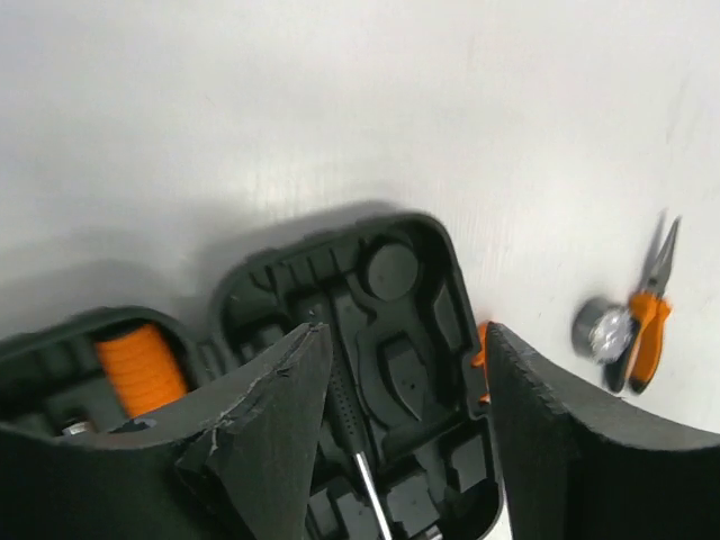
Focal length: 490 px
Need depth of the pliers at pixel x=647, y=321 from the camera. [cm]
40.3 cm

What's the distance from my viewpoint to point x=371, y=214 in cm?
30.2 cm

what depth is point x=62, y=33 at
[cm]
22.9 cm

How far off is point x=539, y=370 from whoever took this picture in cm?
9.9 cm

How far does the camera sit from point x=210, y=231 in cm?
26.7 cm

